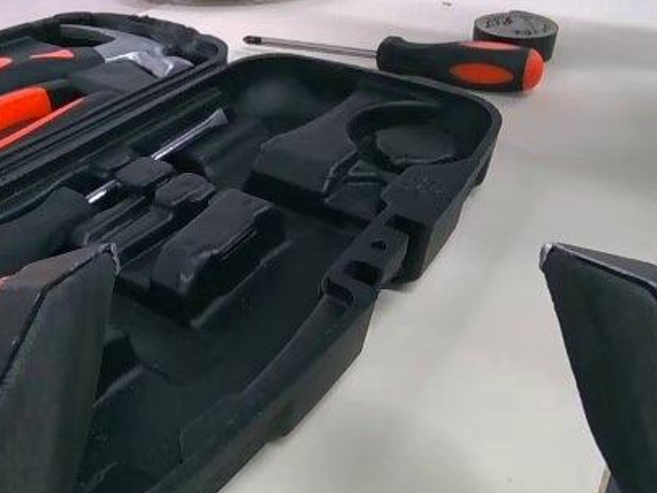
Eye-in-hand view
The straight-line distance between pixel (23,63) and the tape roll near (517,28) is 0.286 m.
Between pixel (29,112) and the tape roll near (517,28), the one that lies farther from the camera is the tape roll near (517,28).
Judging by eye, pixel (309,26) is 0.444 m from the camera.
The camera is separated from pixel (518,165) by 0.289 m.
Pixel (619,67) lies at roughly 0.384 m from the camera.
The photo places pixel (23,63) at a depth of 0.310 m.
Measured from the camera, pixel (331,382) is 0.179 m away.
